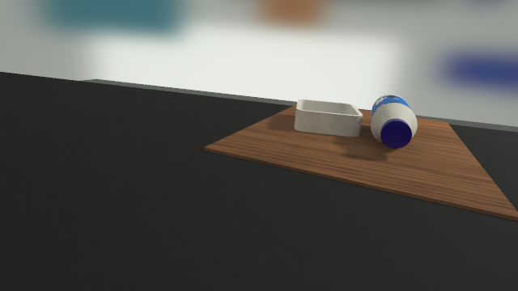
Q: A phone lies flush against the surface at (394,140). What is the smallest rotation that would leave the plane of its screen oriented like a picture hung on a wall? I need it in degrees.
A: 0 deg.
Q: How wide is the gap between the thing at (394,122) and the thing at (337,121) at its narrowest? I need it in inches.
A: 0.4in.
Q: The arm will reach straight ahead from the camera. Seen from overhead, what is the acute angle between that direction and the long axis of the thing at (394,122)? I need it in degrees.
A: 19 deg.
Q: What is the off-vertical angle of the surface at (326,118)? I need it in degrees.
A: 0 deg.
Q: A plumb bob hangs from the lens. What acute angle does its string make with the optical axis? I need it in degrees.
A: 72 deg.
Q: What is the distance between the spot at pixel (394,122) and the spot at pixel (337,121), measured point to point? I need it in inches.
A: 3.4in.
